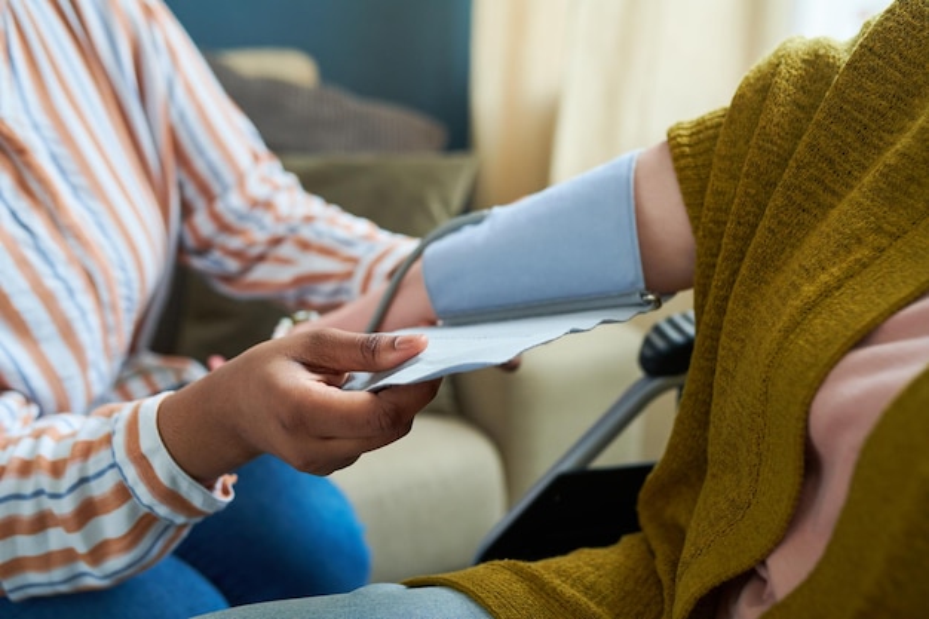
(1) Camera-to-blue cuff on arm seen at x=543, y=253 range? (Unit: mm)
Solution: The depth is 938 millimetres.
